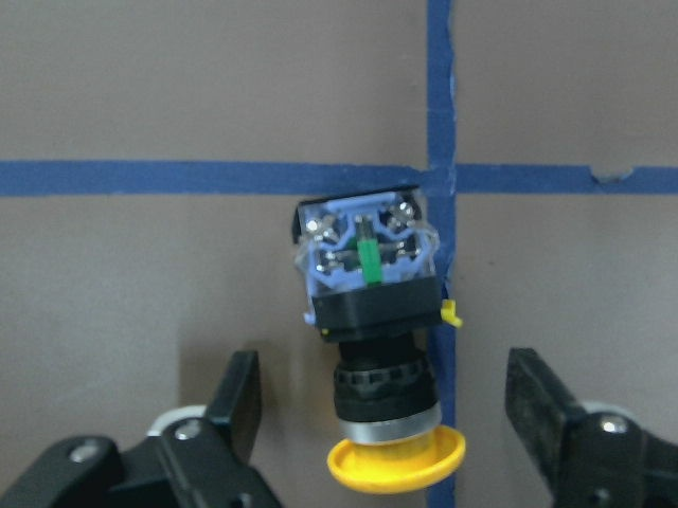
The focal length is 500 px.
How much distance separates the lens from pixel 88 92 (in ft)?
0.463

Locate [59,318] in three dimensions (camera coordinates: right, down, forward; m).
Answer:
(-0.082, 0.019, 0.141)

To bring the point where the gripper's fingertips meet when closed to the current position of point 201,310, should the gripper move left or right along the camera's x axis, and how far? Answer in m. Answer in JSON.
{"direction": "left", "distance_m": 0.055}

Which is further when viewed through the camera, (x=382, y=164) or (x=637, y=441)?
(x=382, y=164)

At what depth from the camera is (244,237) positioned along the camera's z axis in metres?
0.150

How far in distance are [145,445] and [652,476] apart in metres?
0.100

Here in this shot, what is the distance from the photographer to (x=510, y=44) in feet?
0.536

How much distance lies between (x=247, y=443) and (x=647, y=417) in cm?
14.0

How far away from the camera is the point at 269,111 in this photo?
15.0cm

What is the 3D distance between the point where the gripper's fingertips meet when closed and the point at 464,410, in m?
0.030

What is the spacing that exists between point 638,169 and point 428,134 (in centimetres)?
7.7

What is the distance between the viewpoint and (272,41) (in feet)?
0.491

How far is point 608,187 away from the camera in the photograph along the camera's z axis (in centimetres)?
17.1

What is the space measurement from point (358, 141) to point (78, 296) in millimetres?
94

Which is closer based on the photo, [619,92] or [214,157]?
[214,157]

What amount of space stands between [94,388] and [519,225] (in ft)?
0.462

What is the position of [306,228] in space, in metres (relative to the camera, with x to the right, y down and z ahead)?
(-0.010, -0.006, 0.128)

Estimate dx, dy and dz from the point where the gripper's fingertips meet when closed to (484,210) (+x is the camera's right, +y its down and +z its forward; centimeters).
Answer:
(3.4, -5.3, 0.4)

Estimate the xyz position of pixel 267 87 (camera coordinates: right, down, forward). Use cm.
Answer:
(-2.4, -5.0, 15.0)

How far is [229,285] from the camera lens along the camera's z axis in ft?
0.489

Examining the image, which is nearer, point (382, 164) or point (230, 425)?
point (230, 425)

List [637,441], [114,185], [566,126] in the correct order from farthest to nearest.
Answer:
[566,126]
[114,185]
[637,441]

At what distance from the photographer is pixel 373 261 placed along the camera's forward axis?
0.417ft

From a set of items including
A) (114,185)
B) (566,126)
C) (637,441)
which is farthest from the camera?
(566,126)

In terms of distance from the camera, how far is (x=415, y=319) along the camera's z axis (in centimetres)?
12.9

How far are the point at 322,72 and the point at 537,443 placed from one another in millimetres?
122

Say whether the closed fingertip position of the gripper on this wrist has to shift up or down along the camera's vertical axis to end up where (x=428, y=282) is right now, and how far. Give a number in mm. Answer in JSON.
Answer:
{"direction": "up", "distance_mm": 31}
